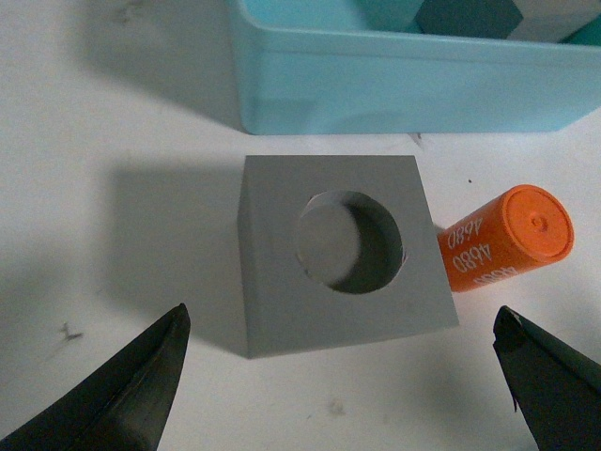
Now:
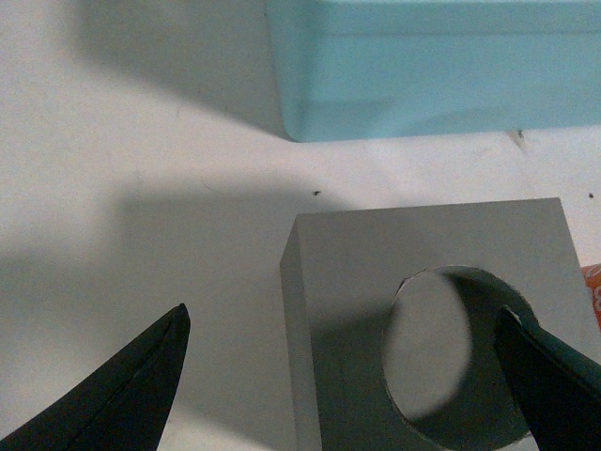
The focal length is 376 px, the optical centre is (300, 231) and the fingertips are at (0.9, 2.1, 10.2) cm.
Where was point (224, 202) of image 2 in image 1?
[195, 174]
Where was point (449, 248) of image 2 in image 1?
[341, 180]
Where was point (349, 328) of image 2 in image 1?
[277, 222]
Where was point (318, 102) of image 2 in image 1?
[264, 100]
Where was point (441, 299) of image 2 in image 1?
[341, 219]
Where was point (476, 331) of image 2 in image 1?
[363, 240]
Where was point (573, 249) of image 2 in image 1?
[421, 187]
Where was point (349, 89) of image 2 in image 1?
[285, 91]
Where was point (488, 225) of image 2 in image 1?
[368, 169]
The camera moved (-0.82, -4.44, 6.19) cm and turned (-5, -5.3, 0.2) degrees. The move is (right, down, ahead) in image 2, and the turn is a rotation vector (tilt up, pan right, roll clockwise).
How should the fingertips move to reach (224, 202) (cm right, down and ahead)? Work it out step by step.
Same point in image 1: (195, 174)
Lens distortion: small
Corrected for the turn = (195, 174) rotated by (5, 5.3, -0.2) degrees = (230, 142)
Shift in y = 142 - 202 = -60 px
Pixels from centre = 142 - 231 = -89 px
Depth = (focal length × move down - pixels from centre × move ahead) / shift = (376 × (-4.44) - (-89) × 6.19) / (-60) = (-1669.44 - (-550.91)) / (-60) = -1118.53 / (-60) = 18.6 cm
Right of the camera = (x - centre x) × depth / focal length = (224 - 300) × 18.6 / 376 = -3.8 cm
Down from the camera = (y - centre y) × depth / focal length = (202 - 231) × 18.6 / 376 = -1.4 cm
From the fingertips = (right, down, depth) - fingertips = (-3.8, -1.4, 18.6) - (0.9, 2.1, 10.2) = (-4.7, -3.5, 8.4) cm
Between the fingers? no
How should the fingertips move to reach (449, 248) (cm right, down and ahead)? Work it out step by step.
Same point in image 1: (341, 180)
Lens distortion: small
Corrected for the turn = (341, 180) rotated by (5, 5.3, -0.2) degrees = (377, 145)
Shift in y = 145 - 248 = -103 px
Pixels from centre = 145 - 231 = -86 px
Depth = (focal length × move down - pixels from centre × move ahead) / shift = (376 × (-4.44) - (-86) × 6.19) / (-103) = (-1669.44 - (-532.34)) / (-103) = -1137.1 / (-103) = 11.0 cm
Right of the camera = (x - centre x) × depth / focal length = (449 - 300) × 11.0 / 376 = 4.4 cm
Down from the camera = (y - centre y) × depth / focal length = (248 - 231) × 11.0 / 376 = 0.5 cm
From the fingertips = (right, down, depth) - fingertips = (4.4, 0.5, 11.0) - (0.9, 2.1, 10.2) = (3.5, -1.6, 0.8) cm
Between the fingers? no
